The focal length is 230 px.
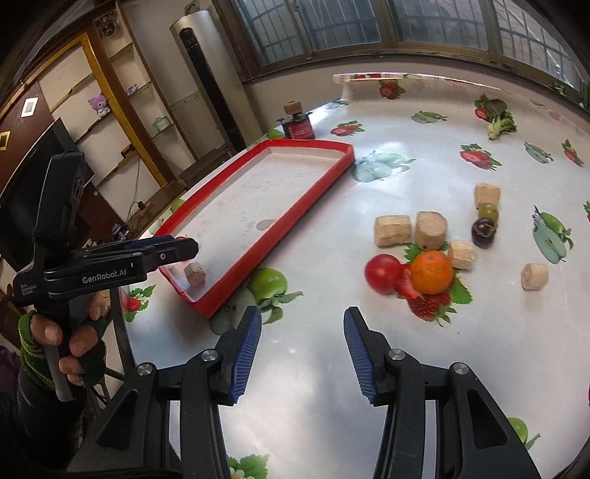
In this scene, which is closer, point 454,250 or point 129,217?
point 454,250

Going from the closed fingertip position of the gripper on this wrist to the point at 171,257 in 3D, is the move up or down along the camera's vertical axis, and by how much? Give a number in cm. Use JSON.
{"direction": "up", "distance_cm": 3.3}

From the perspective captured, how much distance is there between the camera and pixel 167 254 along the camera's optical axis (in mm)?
156

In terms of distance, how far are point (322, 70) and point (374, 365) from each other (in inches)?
68.39

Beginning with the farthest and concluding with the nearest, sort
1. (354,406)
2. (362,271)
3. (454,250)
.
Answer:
(362,271) > (454,250) > (354,406)

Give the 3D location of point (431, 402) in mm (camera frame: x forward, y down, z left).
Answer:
(116, 106, -93)

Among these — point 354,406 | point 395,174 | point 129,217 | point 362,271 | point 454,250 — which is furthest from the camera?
point 129,217

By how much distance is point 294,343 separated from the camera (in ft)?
0.58

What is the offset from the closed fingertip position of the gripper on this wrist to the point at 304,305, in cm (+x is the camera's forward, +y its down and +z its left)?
(6.9, 0.9, -0.2)

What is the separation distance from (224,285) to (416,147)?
349 millimetres

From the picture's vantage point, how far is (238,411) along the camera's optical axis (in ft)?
0.49

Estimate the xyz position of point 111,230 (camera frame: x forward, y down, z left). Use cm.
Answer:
(152.5, -21.2, 172.3)

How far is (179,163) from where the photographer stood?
6.005ft

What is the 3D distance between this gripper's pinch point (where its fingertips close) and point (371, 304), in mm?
77

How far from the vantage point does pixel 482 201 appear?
0.19 m

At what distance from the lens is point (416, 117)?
39.0cm

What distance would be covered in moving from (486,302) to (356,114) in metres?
0.51

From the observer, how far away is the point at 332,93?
131.4cm

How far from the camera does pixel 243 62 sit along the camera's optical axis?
4.775 feet

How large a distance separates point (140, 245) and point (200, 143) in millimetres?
2133

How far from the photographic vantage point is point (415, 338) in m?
0.15

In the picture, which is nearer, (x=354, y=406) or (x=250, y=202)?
(x=354, y=406)

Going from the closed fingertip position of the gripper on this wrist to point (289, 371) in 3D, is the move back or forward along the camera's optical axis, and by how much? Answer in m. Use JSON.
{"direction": "forward", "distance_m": 0.034}

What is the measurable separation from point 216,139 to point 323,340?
7.592 feet

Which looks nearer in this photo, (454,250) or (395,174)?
(454,250)

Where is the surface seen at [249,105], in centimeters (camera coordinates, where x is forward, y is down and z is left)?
(170.7, -134.2, 46.4)

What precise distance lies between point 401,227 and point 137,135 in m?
2.12
